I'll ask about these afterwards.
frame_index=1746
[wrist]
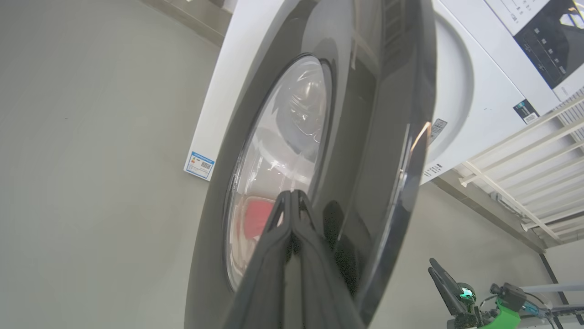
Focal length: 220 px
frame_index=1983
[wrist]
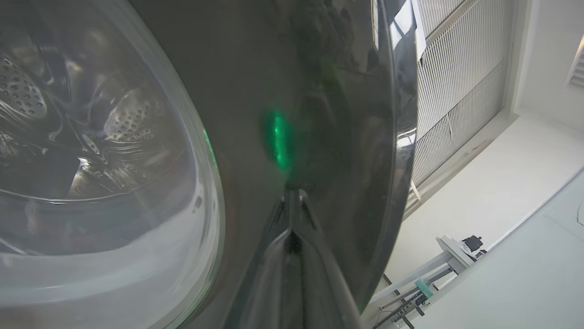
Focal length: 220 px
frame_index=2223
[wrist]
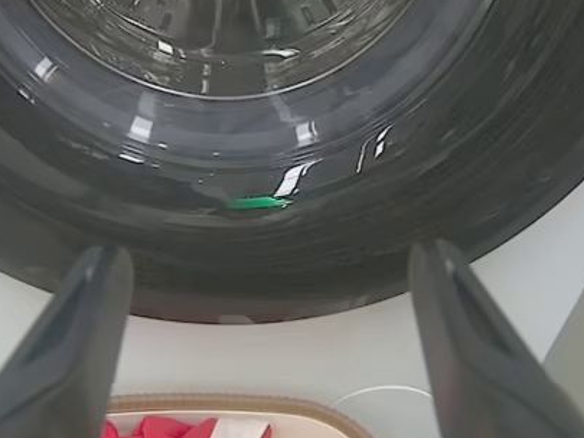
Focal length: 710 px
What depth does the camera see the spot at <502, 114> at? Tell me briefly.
0.390 m.
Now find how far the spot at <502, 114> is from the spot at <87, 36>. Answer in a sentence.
It comes to 0.243 m.
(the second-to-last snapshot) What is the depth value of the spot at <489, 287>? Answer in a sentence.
It's roughly 0.955 m from the lens.
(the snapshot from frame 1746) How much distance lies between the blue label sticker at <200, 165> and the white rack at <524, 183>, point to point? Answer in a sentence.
I'd say 2.063 m.
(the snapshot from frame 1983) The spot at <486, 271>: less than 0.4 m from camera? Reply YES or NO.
NO.
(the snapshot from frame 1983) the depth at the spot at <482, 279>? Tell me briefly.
About 0.979 m.
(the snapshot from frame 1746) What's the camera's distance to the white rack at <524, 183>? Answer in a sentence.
The depth is 1.473 m.
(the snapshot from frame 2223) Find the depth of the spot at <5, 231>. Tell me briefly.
0.411 m or so.
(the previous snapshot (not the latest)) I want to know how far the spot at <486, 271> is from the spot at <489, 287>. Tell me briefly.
Best guess: 0.069 m.
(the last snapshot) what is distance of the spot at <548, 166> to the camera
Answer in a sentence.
That's 0.404 m.
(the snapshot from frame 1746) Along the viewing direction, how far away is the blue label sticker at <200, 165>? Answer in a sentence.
It's 0.714 m away.
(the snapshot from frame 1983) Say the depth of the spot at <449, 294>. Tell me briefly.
1.032 m, roughly.
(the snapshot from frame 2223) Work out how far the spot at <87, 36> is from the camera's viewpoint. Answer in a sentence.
Its depth is about 0.404 m.
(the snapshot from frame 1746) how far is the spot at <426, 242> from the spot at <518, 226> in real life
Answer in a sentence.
It's about 1.144 m.
